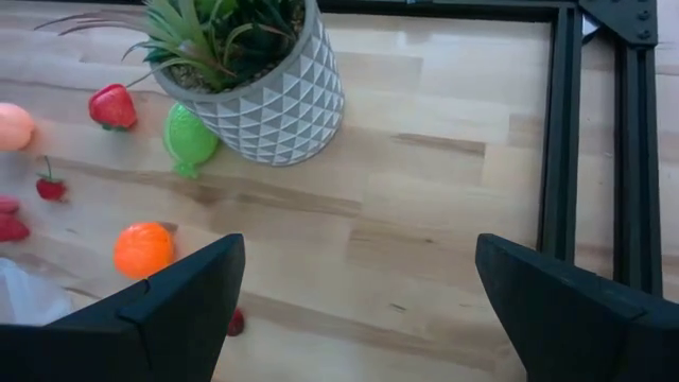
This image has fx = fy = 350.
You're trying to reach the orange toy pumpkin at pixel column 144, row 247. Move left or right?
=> left
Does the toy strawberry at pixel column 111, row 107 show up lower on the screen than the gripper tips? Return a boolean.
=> False
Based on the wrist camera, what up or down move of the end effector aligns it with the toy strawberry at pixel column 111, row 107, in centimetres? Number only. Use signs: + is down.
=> -1.0
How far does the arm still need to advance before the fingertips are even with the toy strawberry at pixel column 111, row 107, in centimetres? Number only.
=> 28.1
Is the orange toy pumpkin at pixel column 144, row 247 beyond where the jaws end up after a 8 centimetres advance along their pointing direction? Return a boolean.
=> True
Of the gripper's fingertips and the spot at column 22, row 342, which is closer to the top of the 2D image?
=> The gripper's fingertips
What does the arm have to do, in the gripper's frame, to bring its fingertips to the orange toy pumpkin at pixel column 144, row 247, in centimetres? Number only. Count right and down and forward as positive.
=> (-18.3, 10.0, 17.2)
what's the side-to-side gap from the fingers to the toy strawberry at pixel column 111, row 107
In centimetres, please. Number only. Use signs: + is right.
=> -25.6
